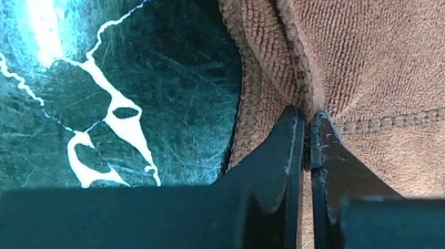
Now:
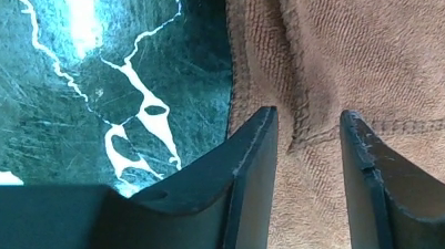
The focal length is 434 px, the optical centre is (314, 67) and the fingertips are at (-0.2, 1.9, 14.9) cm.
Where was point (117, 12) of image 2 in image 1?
out of view
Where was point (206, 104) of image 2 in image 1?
[185, 103]
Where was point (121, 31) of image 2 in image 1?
[80, 21]
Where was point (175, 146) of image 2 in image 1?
[151, 153]
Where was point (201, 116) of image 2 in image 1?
[179, 117]
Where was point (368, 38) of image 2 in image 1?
[359, 28]
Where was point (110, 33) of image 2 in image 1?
[67, 24]
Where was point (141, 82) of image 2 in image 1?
[107, 80]
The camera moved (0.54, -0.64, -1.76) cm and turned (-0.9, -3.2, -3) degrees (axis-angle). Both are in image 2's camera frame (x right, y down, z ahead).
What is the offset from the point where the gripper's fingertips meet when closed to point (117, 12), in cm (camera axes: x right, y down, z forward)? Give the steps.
Same point in image 1: out of view, so can't triangulate
Depth by eye ≈ 13.6 cm
Right of the camera = (x − centre x) × depth / focal length = (117 − 314) × 13.6 / 434 = -6.2 cm
Down from the camera = (y − centre y) × depth / focal length = (12 − 67) × 13.6 / 434 = -1.7 cm
From the fingertips = (right, down, depth) − fingertips = (-6.2, -1.7, 13.6) − (-0.2, 1.9, 14.9) = (-6.0, -3.6, -1.3) cm
If I closed now, would that point be between the fingertips? no
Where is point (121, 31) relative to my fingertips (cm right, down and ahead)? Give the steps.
Same point in image 1: (80, 21)
Lens distortion: small
With the camera's turn undone = (80, 21) rotated by (0.9, 3.2, 3) degrees = (113, 4)
Disparity in y = 4 − 31 = -27 px
Pixels from centre = 4 − 67 = -63 px
Depth = (focal length × move down − pixels from centre × move ahead) / disparity = (434 × (-0.64) − (-63) × (-1.76)) / (-27) = (-277.76 − 110.88) / (-27) = -388.64 / (-27) = 14.4 cm
Right of the camera = (x − centre x) × depth / focal length = (121 − 314) × 14.4 / 434 = -6.4 cm
Down from the camera = (y − centre y) × depth / focal length = (31 − 67) × 14.4 / 434 = -1.2 cm
From the fingertips = (right, down, depth) − fingertips = (-6.4, -1.2, 14.4) − (-0.2, 1.9, 14.9) = (-6.2, -3.1, -0.5) cm
If I closed now, would that point be between the fingertips? no
